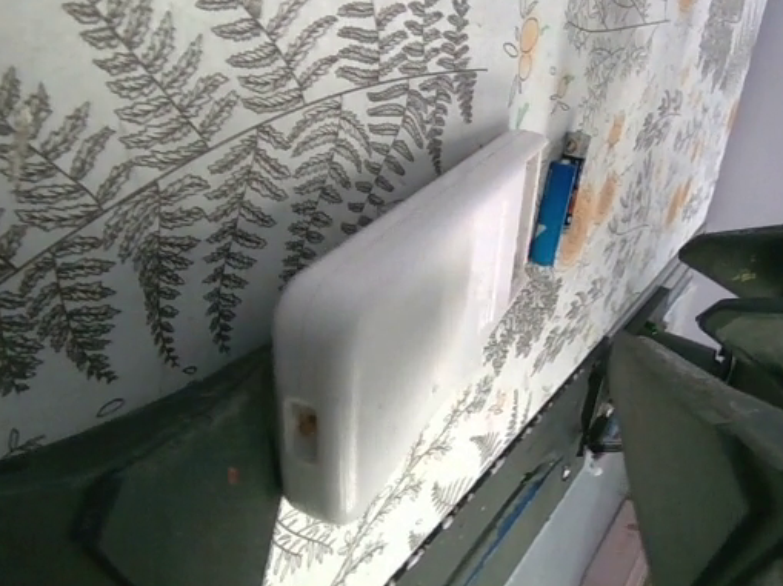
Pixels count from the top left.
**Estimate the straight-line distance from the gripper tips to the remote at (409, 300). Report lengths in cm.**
2.3cm

